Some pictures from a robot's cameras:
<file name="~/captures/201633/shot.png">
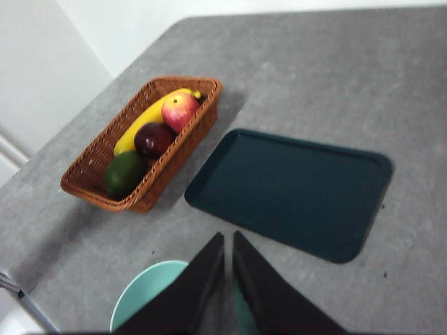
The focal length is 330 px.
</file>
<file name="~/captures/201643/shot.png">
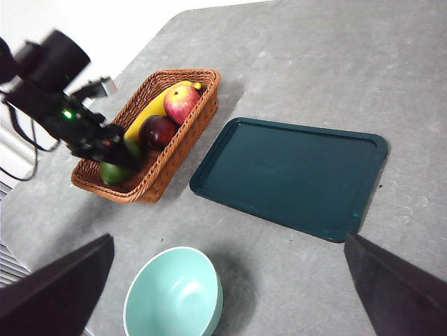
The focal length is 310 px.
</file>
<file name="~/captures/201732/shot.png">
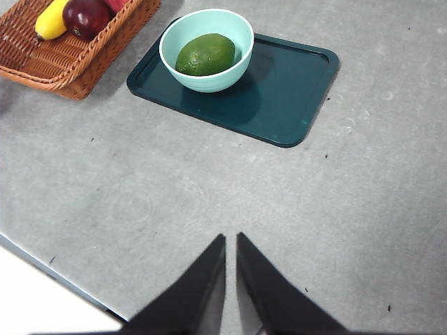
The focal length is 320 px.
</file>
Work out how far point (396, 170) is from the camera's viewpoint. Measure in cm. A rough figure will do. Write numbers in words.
Thirty-five centimetres.

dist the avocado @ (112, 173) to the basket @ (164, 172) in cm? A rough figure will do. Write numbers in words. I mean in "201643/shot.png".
Nine centimetres.

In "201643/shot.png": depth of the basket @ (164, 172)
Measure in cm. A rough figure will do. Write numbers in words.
Fifty-two centimetres.

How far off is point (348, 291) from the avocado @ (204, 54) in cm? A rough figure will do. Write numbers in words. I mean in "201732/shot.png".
Thirty centimetres.

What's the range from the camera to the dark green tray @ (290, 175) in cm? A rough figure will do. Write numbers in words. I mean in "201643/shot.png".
Forty-five centimetres.

